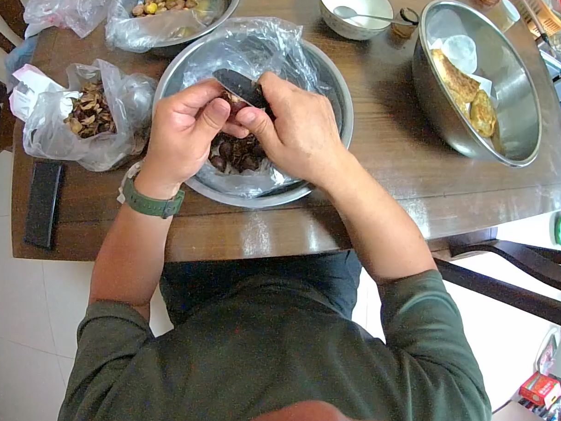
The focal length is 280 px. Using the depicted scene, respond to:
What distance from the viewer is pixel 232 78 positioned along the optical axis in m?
0.220

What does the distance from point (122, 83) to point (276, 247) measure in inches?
13.00

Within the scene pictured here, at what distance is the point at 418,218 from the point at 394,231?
14.6 cm

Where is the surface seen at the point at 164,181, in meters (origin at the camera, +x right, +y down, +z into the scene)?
(-0.116, -0.029, 0.267)

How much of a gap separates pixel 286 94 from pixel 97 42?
49.1 centimetres

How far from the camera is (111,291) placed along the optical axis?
1.070ft

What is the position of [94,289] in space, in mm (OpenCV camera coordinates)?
(-259, 118, 330)

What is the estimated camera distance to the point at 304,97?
25.5 centimetres

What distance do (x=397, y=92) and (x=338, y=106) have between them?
0.172 metres

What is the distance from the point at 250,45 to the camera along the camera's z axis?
14.62 inches

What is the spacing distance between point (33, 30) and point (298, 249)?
78.6cm

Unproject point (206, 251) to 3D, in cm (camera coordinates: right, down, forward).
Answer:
(-10.9, 6.1, 40.7)

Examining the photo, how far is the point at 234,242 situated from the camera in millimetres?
409

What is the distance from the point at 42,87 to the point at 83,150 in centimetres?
21.4

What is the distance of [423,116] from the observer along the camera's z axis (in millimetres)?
448

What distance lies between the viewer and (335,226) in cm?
44.0

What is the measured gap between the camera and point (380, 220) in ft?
1.061

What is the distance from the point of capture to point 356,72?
444 millimetres
